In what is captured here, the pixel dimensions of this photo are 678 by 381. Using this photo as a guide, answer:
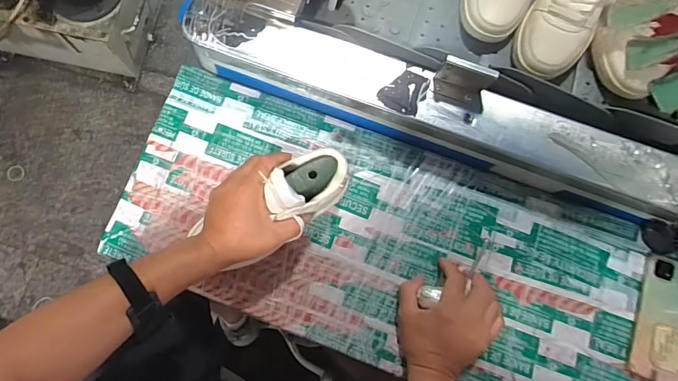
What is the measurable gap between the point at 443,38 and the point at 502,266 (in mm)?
352

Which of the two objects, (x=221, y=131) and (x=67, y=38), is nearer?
(x=221, y=131)

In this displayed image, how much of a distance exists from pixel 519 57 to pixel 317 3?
0.319 meters

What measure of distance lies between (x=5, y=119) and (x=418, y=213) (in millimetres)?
1385

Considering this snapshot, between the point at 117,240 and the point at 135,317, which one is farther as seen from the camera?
the point at 117,240

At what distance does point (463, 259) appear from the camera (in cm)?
64.4

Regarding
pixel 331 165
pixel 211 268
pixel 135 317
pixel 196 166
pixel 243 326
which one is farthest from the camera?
pixel 243 326

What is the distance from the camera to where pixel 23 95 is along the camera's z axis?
124.7 cm

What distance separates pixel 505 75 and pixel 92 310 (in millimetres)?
621

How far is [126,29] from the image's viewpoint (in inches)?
43.69

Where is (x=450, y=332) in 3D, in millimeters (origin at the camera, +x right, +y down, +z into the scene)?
(134, 174, 564)

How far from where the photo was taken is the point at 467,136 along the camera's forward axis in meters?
0.602

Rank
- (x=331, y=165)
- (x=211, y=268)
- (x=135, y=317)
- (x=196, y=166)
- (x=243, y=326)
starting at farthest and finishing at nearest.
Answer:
(x=243, y=326), (x=196, y=166), (x=331, y=165), (x=211, y=268), (x=135, y=317)

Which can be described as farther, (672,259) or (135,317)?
(672,259)

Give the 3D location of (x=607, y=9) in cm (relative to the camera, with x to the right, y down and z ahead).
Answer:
(37.4, -25.9, 63.9)

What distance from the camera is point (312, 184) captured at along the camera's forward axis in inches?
20.94

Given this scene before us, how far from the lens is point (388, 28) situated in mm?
671

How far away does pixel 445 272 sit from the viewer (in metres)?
0.609

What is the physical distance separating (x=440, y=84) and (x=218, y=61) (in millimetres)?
319

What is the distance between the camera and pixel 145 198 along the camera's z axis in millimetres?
599

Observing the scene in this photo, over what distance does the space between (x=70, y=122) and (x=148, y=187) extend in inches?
37.17

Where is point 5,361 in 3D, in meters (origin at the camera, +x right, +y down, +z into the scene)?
(-0.290, 0.149, 0.340)

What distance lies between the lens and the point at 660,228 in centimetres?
64.5
